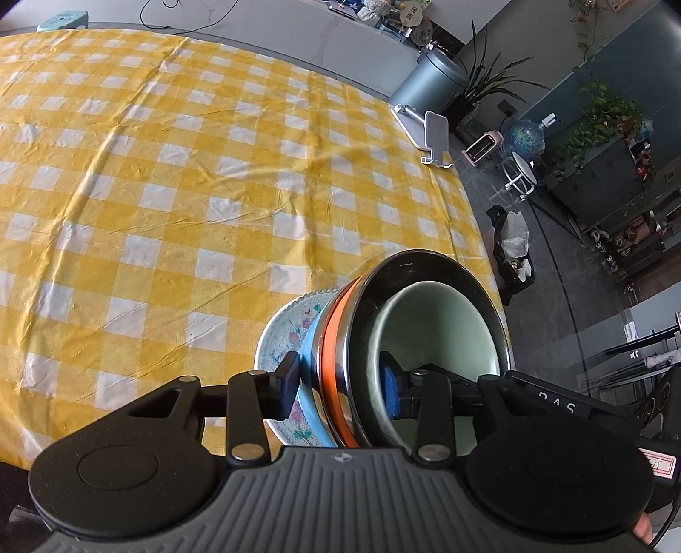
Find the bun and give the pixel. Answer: Can't see any bun
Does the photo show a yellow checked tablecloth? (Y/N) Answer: Y
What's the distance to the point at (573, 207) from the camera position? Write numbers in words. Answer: Two hundred thirty-eight centimetres
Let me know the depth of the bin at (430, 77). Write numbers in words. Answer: One hundred twenty centimetres
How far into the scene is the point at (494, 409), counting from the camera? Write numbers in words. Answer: Eight centimetres
